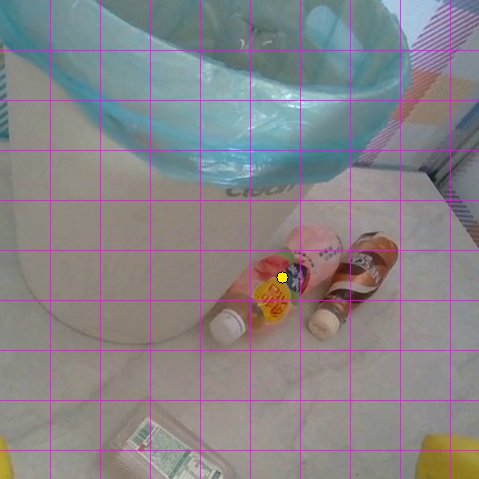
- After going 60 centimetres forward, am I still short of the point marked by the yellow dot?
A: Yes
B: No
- B: No
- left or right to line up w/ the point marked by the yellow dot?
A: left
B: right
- B: right
